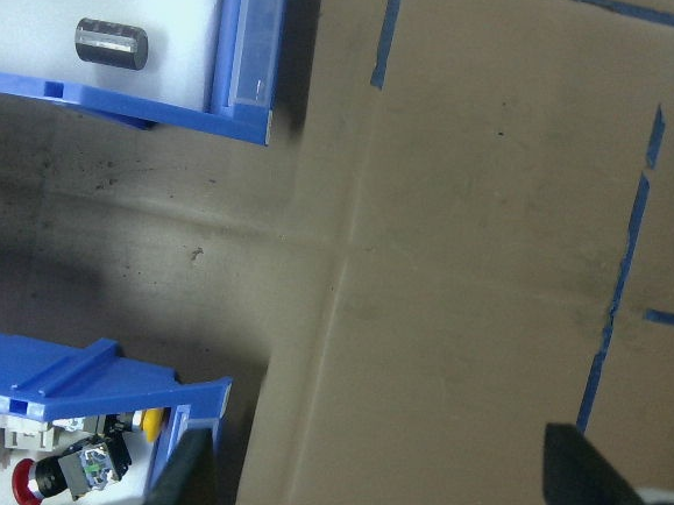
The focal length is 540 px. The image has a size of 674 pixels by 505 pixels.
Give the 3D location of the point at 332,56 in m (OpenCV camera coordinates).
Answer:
(-0.004, -0.159, 0.433)

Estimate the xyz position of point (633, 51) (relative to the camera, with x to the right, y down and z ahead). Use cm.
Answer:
(24.4, -16.5, 43.7)

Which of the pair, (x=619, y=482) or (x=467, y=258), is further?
(x=467, y=258)

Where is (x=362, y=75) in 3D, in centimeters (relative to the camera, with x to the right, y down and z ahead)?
(2.1, -14.4, 43.5)

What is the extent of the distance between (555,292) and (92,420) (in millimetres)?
384

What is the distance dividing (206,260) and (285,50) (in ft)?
0.600

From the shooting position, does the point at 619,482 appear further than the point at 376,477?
No

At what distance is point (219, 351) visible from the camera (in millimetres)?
457

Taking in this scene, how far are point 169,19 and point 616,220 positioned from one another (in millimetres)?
401

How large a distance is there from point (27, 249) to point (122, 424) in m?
0.166

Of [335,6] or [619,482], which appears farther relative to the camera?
[335,6]

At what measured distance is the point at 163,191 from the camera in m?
0.442

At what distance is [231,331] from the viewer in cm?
45.5

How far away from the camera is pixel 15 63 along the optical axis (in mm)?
420

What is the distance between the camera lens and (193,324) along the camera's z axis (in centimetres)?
45.4

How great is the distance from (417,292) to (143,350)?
0.236 metres

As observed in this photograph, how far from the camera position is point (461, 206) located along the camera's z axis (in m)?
0.448

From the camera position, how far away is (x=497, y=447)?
0.471 metres

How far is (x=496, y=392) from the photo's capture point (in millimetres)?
466

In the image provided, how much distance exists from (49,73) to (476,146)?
34.7 centimetres

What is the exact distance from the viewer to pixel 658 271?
457mm
